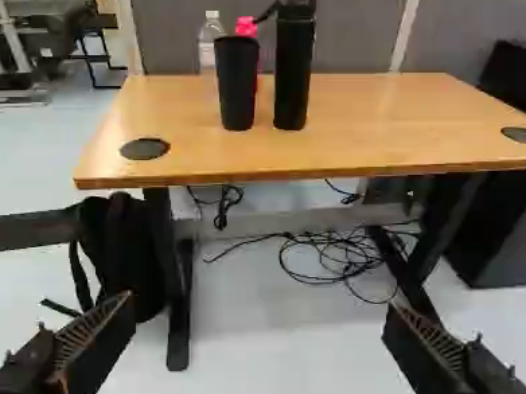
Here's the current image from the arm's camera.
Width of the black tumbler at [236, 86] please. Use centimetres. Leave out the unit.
7.4
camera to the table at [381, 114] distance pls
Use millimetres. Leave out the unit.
788
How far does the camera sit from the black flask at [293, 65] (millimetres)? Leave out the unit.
615
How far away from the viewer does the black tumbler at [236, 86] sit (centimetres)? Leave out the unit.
63.1
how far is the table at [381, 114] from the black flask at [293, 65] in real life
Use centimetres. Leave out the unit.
29.3
